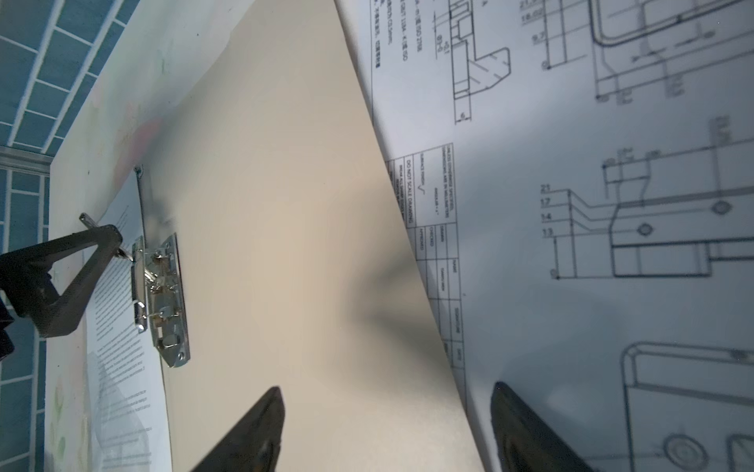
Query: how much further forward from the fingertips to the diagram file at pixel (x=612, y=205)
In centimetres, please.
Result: 1.7
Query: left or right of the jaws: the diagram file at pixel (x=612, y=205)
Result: right
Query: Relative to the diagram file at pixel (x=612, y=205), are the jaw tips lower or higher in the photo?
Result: lower
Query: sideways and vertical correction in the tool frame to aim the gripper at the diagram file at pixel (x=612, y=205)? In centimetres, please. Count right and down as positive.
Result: [7.4, -6.1]
